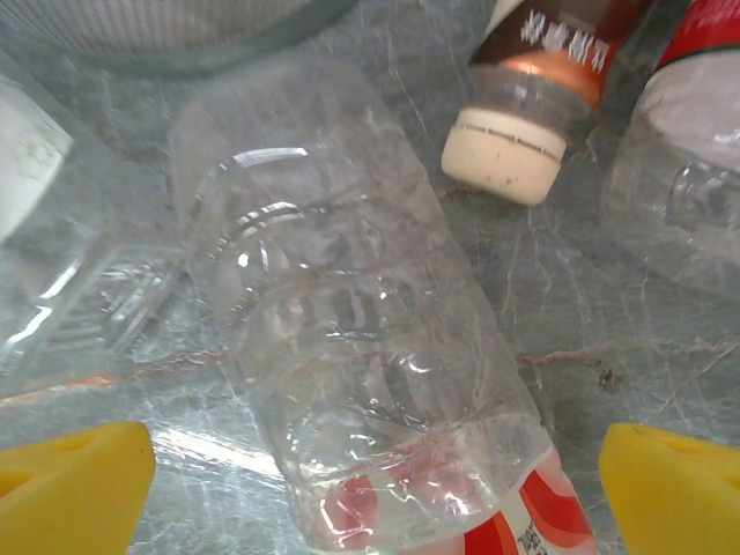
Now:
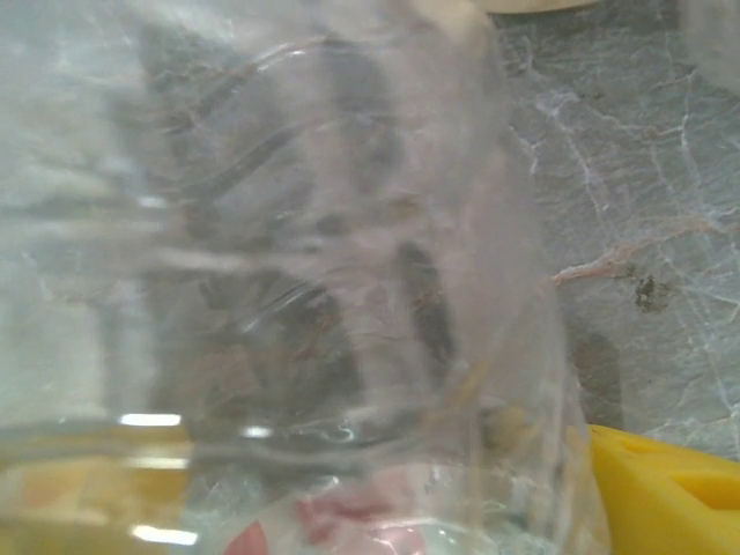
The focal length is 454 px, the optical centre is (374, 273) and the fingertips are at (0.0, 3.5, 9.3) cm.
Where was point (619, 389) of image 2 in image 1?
[579, 437]
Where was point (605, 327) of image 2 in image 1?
[575, 394]
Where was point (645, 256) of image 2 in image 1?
[609, 356]
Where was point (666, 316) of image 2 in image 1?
[617, 397]
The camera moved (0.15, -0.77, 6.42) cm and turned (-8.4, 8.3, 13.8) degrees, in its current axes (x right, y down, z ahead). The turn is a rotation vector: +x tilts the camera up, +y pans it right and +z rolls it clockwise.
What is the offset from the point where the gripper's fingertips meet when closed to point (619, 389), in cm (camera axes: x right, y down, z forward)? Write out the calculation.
Match in image 1: (579, 437)
Lens distortion: small
Without the rotation = (579, 437) rotated by (8.4, -8.3, -13.8) degrees = (522, 318)
Parallax in x = 522 - 619 = -97 px
Pixels from centre = 522 - 374 = 148 px
Depth = (focal length * move right - pixels from centre * move ahead) / parallax = (454 * 0.15 - 148 * 6.42) / (-97) = (68.1 - 950.16) / (-97) = -882.06 / (-97) = 9.1 cm
Right of the camera = (x - centre x) * depth / focal length = (619 - 374) * 9.1 / 454 = 4.9 cm
Down from the camera = (y - centre y) * depth / focal length = (389 - 273) * 9.1 / 454 = 2.3 cm
From the fingertips = (right, down, depth) - fingertips = (4.9, 2.3, 9.1) - (0.0, 3.5, 9.3) = (4.9, -1.2, -0.2) cm
Is that point where the fingertips would close? maybe
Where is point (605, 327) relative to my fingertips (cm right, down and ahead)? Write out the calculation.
Match in image 1: (575, 394)
Lens distortion: small
Without the rotation = (575, 394) rotated by (8.4, -8.3, -13.8) degrees = (511, 281)
Parallax in x = 511 - 605 = -94 px
Pixels from centre = 511 - 374 = 137 px
Depth = (focal length * move right - pixels from centre * move ahead) / parallax = (454 * 0.15 - 137 * 6.42) / (-94) = (68.1 - 879.54) / (-94) = -811.44 / (-94) = 8.6 cm
Right of the camera = (x - centre x) * depth / focal length = (605 - 374) * 8.6 / 454 = 4.4 cm
Down from the camera = (y - centre y) * depth / focal length = (327 - 273) * 8.6 / 454 = 1.0 cm
From the fingertips = (right, down, depth) - fingertips = (4.4, 1.0, 8.6) - (0.0, 3.5, 9.3) = (4.4, -2.5, -0.7) cm
Is that point where the fingertips would close? no
